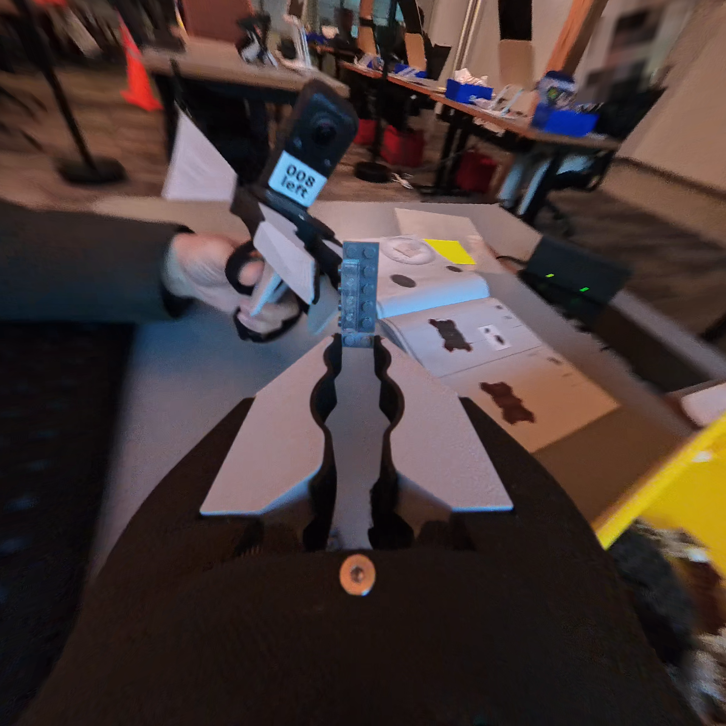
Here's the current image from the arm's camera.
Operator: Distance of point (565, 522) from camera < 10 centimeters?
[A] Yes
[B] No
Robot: A
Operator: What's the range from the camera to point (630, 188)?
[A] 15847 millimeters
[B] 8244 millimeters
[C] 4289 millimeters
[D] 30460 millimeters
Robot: C
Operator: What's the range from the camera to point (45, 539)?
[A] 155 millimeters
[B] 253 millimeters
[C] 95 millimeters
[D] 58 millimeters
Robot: A
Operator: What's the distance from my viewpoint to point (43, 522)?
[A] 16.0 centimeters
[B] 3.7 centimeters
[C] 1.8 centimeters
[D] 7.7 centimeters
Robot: A
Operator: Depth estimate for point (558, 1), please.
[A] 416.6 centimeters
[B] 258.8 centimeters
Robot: A
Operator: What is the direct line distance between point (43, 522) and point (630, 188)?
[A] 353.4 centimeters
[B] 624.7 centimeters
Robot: B
